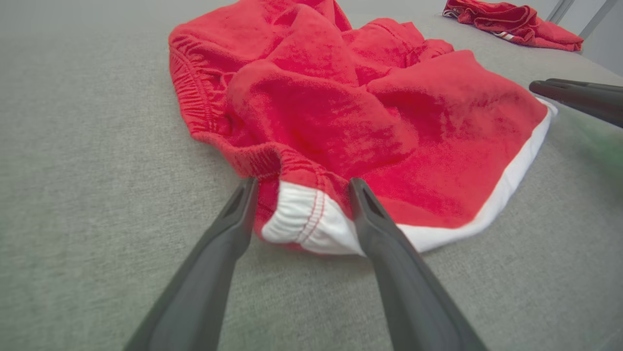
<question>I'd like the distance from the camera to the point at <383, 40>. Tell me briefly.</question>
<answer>The distance from the camera to the point at <383, 40> is 8.4 inches.</answer>
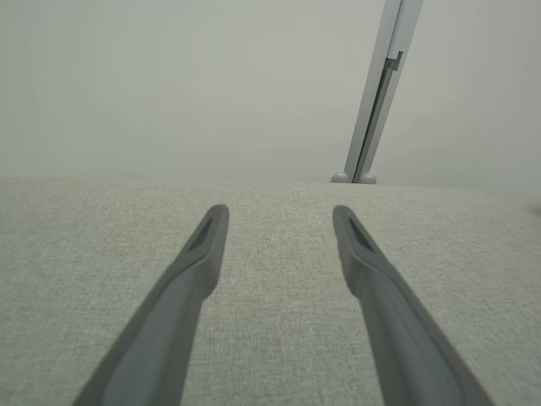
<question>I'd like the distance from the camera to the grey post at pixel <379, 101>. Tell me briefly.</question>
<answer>The distance from the camera to the grey post at pixel <379, 101> is 21.6 inches.</answer>
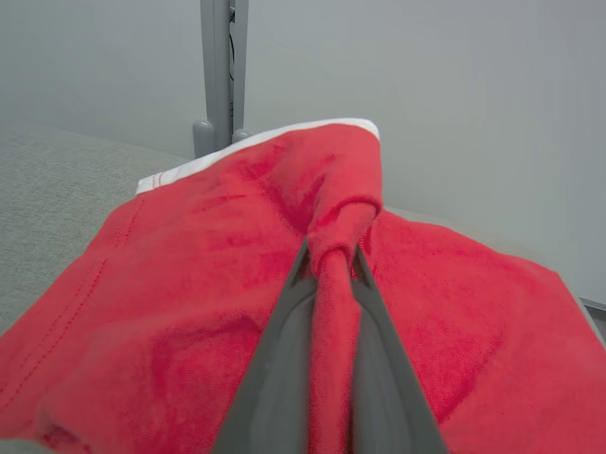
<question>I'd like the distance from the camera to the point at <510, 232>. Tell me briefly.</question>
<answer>The distance from the camera to the point at <510, 232> is 22.8 inches.</answer>
